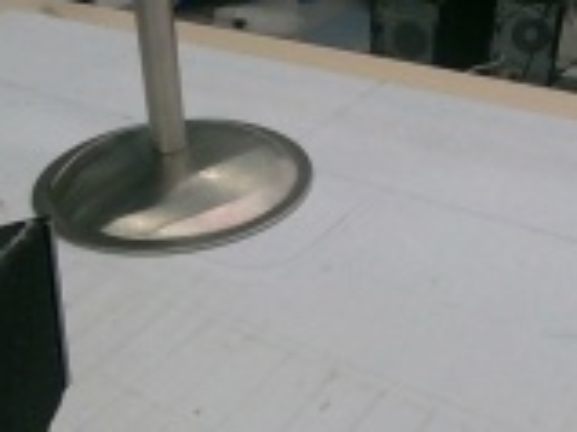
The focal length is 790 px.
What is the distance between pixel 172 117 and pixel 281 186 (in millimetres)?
67

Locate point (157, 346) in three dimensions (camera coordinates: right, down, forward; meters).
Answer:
(-0.051, 0.051, 0.306)

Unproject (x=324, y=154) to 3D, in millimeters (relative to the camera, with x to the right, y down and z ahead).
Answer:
(20, -34, 444)

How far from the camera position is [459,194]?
15.80 inches

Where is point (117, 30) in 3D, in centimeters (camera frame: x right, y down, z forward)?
(-14.2, -15.4, 65.7)

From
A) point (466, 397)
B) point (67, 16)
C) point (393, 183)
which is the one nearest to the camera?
point (466, 397)

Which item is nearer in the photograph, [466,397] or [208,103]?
[466,397]

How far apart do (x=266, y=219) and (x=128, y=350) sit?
105 mm

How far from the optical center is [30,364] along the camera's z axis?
87mm

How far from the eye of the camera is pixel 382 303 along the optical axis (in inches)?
12.83

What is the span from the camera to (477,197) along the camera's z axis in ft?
1.307

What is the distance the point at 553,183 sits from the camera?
0.408 m

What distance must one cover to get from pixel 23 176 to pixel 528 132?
0.942 feet

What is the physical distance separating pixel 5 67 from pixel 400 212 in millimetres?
354

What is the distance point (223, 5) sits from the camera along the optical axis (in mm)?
3059

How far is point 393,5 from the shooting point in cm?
173.2

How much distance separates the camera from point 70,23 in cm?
68.2

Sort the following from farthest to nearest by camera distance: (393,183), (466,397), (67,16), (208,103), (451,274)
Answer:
(67,16), (208,103), (393,183), (451,274), (466,397)

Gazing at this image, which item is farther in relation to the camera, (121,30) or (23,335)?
(121,30)

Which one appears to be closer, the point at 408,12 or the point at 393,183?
the point at 393,183

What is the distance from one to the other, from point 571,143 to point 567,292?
14.5 centimetres

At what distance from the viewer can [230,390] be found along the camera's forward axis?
0.930ft

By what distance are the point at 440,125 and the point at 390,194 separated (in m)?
0.091
